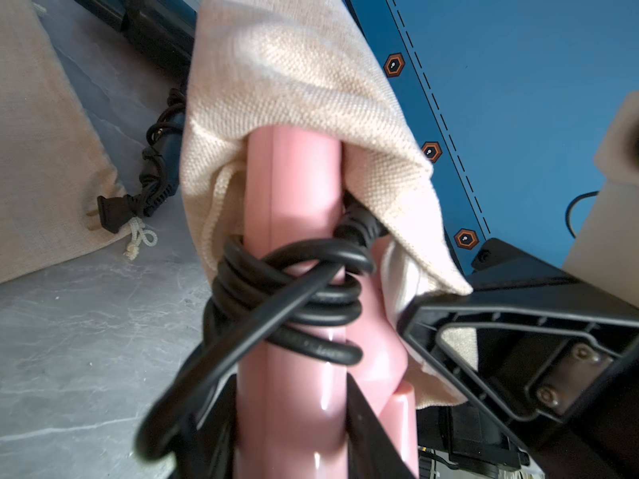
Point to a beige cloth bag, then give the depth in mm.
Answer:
(290, 82), 71 mm

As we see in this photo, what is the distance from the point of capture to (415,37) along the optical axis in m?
0.575

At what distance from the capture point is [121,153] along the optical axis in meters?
0.237

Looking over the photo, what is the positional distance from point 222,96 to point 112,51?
29.8 cm

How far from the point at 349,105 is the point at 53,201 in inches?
9.52

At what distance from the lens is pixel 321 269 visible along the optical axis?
67 mm

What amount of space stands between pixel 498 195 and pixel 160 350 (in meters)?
0.637

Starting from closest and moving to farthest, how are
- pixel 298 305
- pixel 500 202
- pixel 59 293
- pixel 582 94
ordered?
pixel 298 305, pixel 59 293, pixel 582 94, pixel 500 202

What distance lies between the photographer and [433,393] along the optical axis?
132 mm

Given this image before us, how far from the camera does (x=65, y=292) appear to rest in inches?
7.20

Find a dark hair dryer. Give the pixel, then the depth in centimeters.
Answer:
(163, 157), 22.2 centimeters

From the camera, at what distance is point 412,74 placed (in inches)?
23.50

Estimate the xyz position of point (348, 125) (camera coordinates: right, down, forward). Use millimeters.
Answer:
(7, -29, 72)

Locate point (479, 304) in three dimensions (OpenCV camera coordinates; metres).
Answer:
(0.057, 0.022, 0.104)

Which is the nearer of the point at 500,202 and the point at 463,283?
the point at 463,283

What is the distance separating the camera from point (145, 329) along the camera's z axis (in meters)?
0.217

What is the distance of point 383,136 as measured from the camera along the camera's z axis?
0.244 feet

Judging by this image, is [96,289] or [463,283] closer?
[463,283]

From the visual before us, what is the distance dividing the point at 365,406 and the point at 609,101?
25.20 inches
